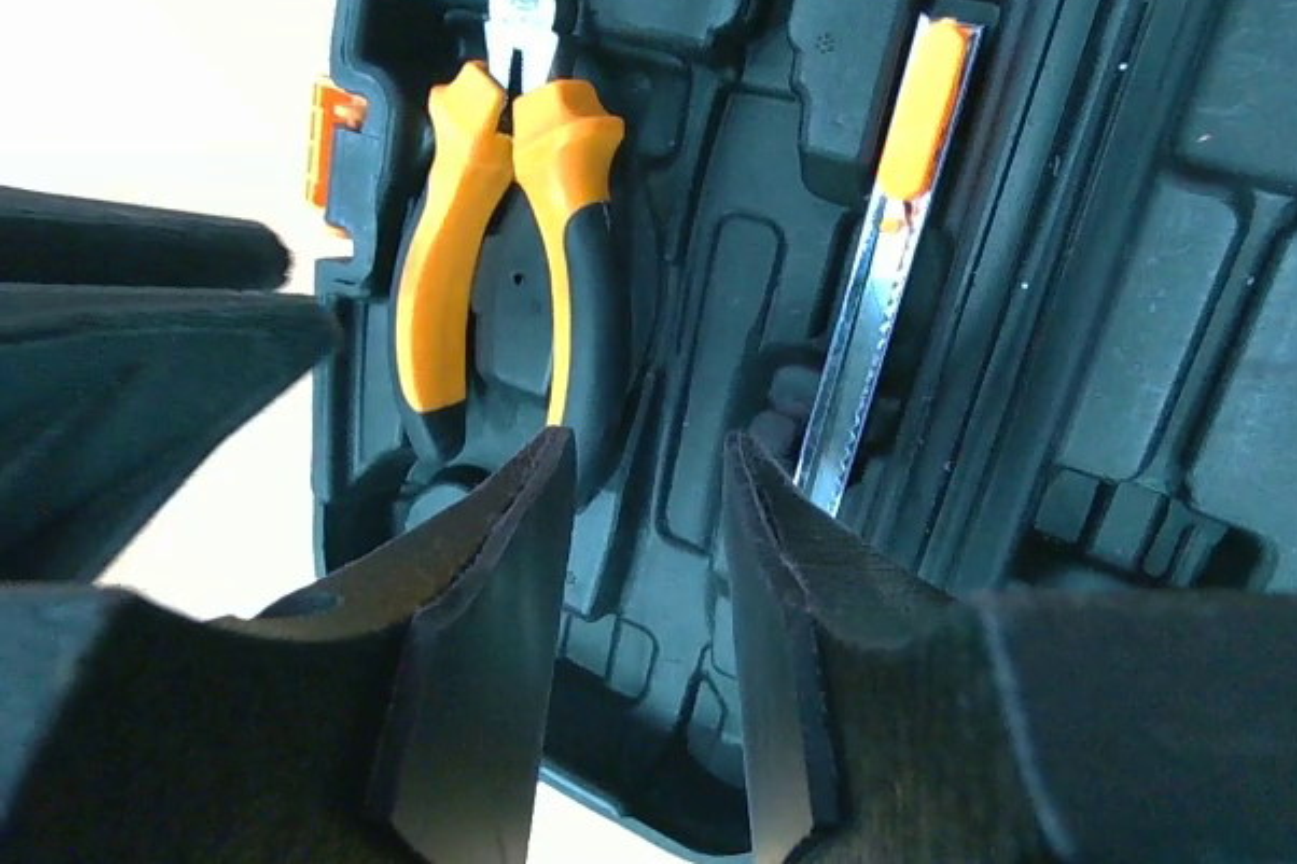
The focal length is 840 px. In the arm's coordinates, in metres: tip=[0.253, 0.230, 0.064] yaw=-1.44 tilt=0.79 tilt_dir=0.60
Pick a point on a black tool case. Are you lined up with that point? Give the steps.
Black tool case: pixel (1127, 399)
Spot straight below the gripper: (728, 401)
Gap right in the picture ≈ 0.076 m
Gap up in the picture ≈ 0.012 m
Picture right, in the arm's axes = (cos(yaw), sin(yaw)) = (cos(-1.44), sin(-1.44)) = (0.130, -0.991)
Picture up, in the arm's axes = (-sin(yaw), cos(yaw)) = (0.991, 0.130)
Move = gap right * picture right + gap up * picture up = 0.076 * (0.130, -0.991) + 0.012 * (0.991, 0.130) = (0.022, -0.074) m
Goal = tip + move = (0.253, 0.230) + (0.022, -0.074) = (0.275, 0.156) m
Length of the move = sqrt(0.022^2 + (-0.074)^2) = 0.077 m
Lined up (within 0.02 m)? 0.077 >= 0.02, so no
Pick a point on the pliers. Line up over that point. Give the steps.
Pliers: pixel (563, 143)
Spot straight below the gripper: (728, 401)
Gap right in the picture ≈ -0.025 m
Gap up in the picture ≈ 0.054 m
Picture right, in the arm's axes = (cos(yaw), sin(yaw)) = (cos(-1.44), sin(-1.44)) = (0.130, -0.991)
Picture up, in the arm's axes = (-sin(yaw), cos(yaw)) = (0.991, 0.130)
Move = gap right * picture right + gap up * picture up = -0.025 * (0.130, -0.991) + 0.054 * (0.991, 0.130) = (0.050, 0.032) m
Goal = tip + move = (0.253, 0.230) + (0.050, 0.032) = (0.303, 0.262) m
Length of the move = sqrt(0.050^2 + 0.032^2) = 0.059 m
Lined up to begin with (within 0.02 m)? 0.059 >= 0.02, so no
